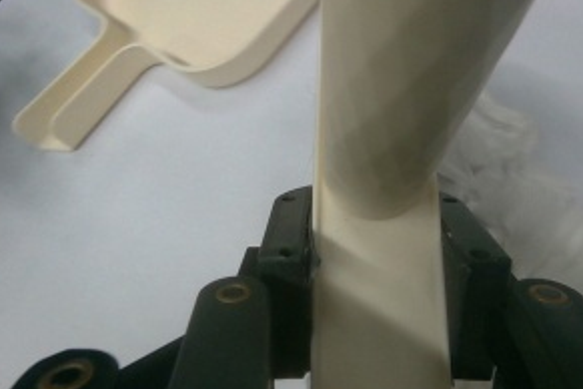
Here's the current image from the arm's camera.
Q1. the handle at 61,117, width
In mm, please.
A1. 33

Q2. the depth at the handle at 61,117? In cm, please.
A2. 23.6

